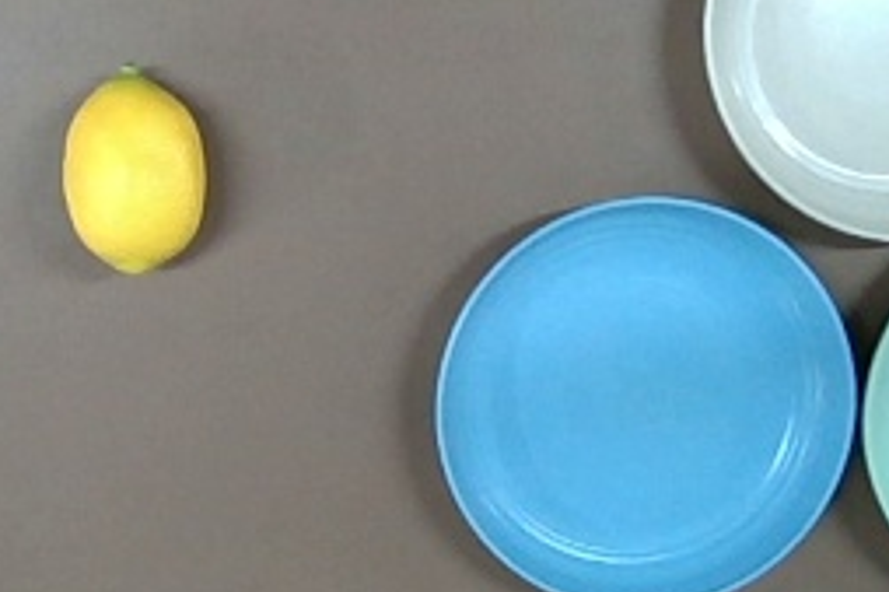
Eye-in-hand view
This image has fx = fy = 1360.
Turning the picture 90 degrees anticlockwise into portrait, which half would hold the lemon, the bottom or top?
bottom
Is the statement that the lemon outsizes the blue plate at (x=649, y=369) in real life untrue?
yes
